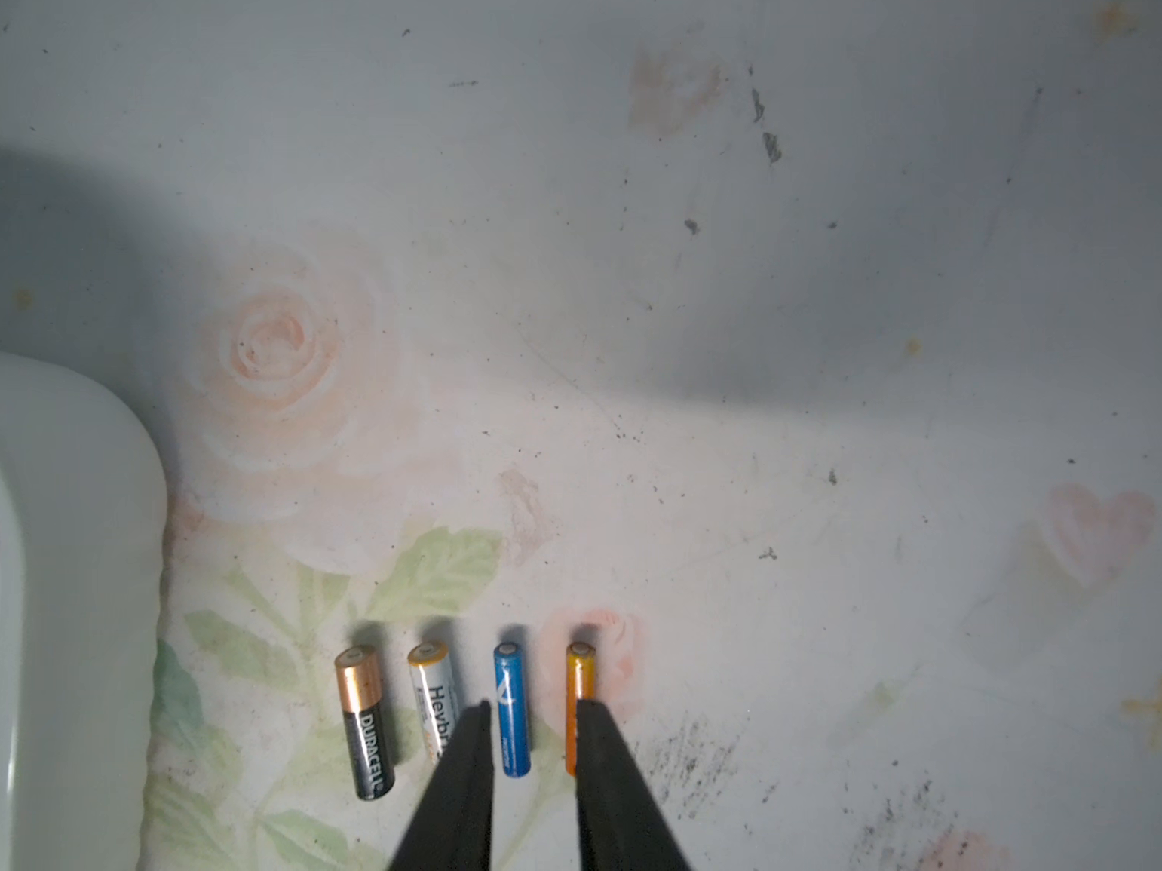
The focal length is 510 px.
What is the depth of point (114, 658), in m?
0.157
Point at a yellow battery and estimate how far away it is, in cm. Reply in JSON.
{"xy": [582, 652], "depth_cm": 17.7}
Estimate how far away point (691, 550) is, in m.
0.177
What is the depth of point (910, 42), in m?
0.156
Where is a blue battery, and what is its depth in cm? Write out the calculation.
Pixel: (507, 655)
Opposite edges: (507, 642), (518, 777)
Size in the image = √((518 − 507)² + (777 − 642)²) = 135 px
Real size ≈ 4.6 cm
Depth = focal length × real size ÷ size in the image = 510 × 4.6 ÷ 135 = 17.4 cm
